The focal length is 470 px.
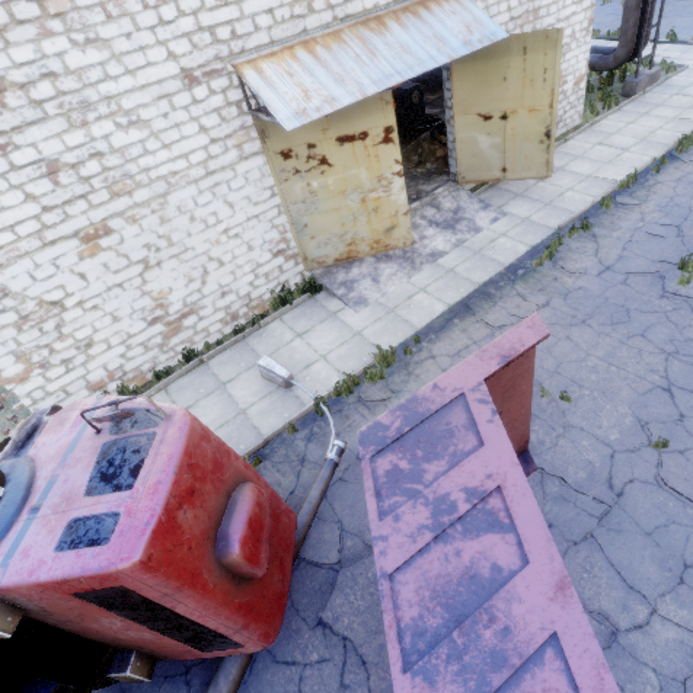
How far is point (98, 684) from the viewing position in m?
6.79

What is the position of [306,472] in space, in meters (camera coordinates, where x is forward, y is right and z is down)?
(8.46, -0.66, 2.19)

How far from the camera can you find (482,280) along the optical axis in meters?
11.0

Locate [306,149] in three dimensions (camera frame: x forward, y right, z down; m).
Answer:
(10.03, -0.83, -4.32)

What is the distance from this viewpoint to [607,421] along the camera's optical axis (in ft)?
25.2

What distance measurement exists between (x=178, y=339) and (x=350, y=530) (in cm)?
608

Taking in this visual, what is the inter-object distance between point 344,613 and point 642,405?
19.4 feet

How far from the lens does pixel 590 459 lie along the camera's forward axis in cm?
732

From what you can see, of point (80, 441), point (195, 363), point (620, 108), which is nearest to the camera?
point (80, 441)

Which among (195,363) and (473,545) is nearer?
(473,545)

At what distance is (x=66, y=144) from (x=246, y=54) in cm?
361

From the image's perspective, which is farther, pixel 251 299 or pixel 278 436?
pixel 251 299

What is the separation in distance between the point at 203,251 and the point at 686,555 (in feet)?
33.0

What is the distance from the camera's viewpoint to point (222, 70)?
8.73 meters

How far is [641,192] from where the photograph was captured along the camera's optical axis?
39.5 ft

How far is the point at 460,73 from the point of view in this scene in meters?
11.5

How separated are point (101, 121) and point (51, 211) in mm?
1775

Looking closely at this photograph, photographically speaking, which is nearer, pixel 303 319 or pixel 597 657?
pixel 597 657

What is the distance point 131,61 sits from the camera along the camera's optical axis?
7940mm

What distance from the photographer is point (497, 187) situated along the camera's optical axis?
14.0 metres

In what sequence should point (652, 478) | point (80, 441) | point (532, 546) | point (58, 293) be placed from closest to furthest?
point (532, 546) < point (80, 441) < point (652, 478) < point (58, 293)

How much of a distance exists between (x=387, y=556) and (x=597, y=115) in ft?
59.7

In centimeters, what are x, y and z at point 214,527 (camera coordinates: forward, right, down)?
(544, -142, 198)
